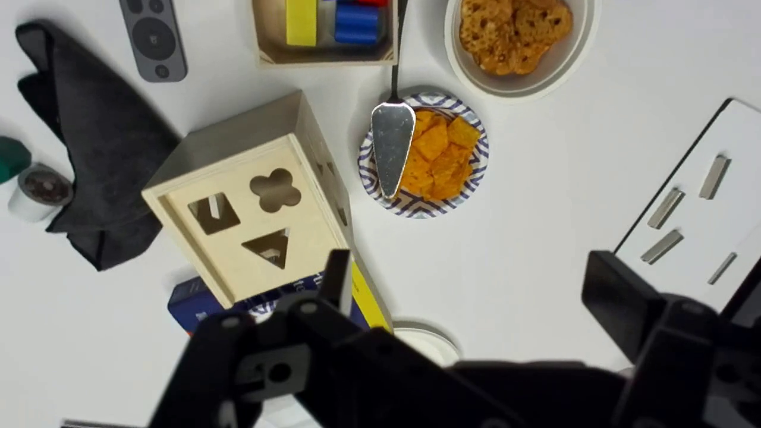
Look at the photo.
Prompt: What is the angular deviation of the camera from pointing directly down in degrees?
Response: around 30°

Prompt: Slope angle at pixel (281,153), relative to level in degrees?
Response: around 10°

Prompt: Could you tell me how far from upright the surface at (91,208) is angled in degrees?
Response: around 66°

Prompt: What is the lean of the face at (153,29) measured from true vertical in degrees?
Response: around 87°

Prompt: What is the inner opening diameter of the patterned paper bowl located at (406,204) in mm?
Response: around 135 mm

